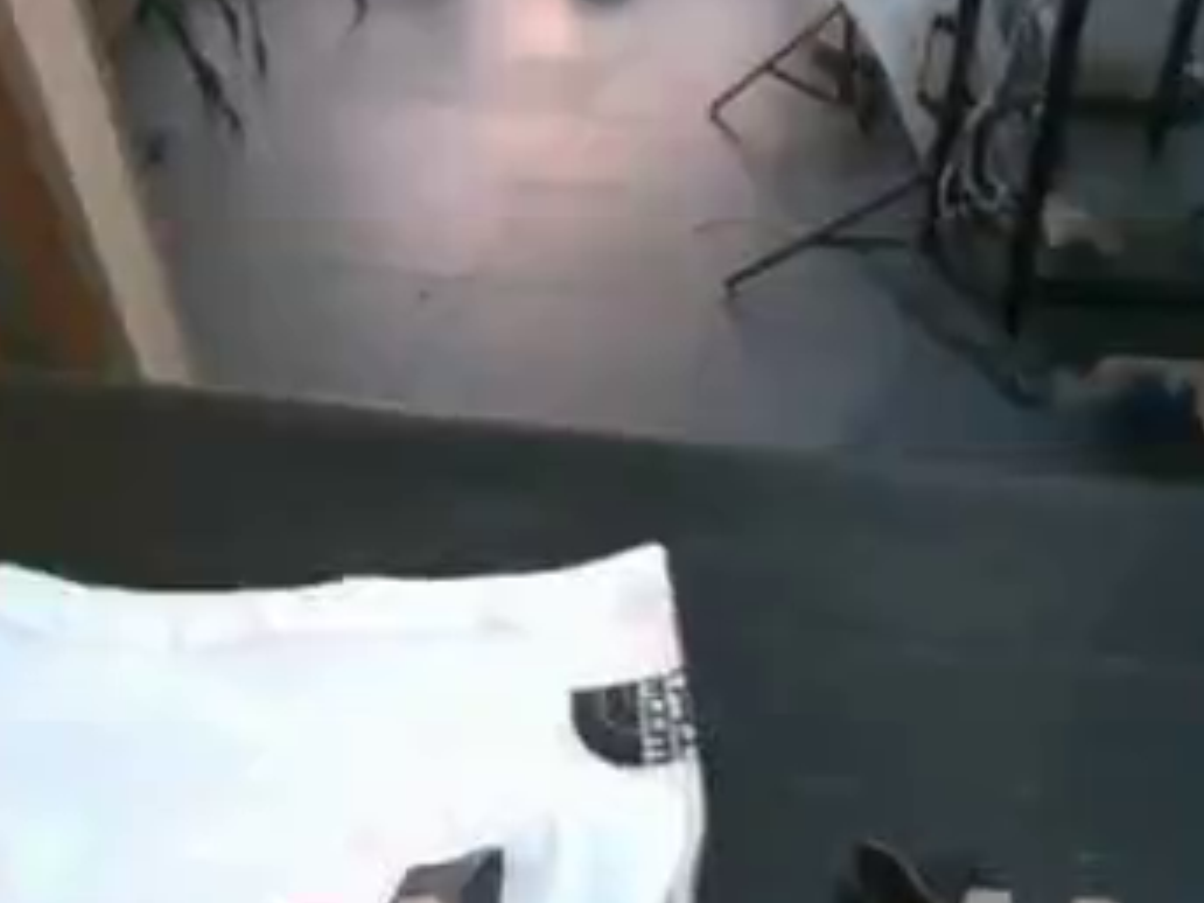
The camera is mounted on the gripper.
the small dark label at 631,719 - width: 2.6 centimetres
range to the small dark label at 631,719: 25.7 centimetres
